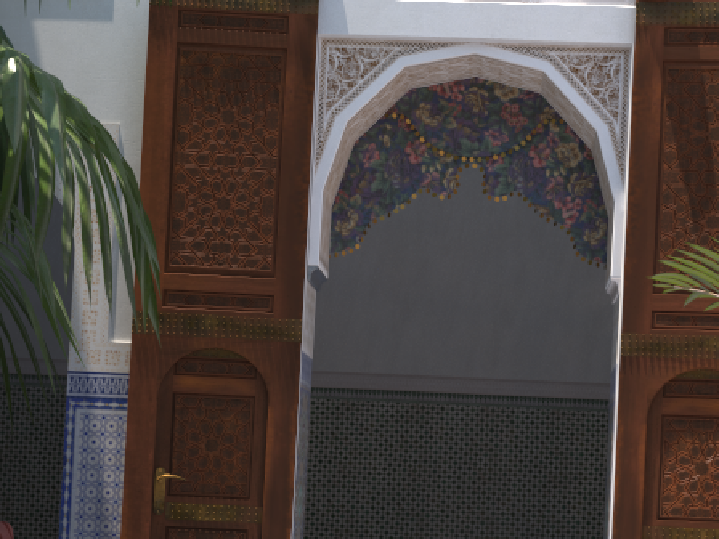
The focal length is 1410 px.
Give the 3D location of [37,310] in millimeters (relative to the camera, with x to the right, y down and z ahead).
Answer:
(-1765, 235, 7871)

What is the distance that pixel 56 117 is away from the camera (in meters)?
3.55

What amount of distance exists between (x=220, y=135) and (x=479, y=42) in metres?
0.95

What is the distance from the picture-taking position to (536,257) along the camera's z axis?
7.65 m

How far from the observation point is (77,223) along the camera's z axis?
5.03 meters

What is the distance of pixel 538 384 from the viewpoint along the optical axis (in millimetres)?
7527

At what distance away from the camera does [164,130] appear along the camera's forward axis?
16.2ft

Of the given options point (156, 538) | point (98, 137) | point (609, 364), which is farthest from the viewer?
point (609, 364)

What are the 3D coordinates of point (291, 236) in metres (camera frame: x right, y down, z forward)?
(-0.23, -0.11, 4.87)

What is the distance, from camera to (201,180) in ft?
16.1

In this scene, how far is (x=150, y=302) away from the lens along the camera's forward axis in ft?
13.3

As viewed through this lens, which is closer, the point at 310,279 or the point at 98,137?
the point at 98,137

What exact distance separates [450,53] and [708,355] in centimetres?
138

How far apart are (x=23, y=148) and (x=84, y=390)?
99 centimetres

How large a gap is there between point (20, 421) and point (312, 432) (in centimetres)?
161

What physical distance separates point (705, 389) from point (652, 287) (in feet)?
1.26

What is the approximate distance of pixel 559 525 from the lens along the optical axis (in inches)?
291

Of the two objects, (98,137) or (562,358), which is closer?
(98,137)

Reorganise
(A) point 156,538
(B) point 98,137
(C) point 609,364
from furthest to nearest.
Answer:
(C) point 609,364 > (A) point 156,538 > (B) point 98,137

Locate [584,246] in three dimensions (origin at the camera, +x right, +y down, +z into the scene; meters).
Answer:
(0.82, -0.08, 5.13)

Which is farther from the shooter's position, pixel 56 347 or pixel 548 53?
pixel 56 347

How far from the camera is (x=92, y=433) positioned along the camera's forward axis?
4.90m

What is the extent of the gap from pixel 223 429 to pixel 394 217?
10.4 ft
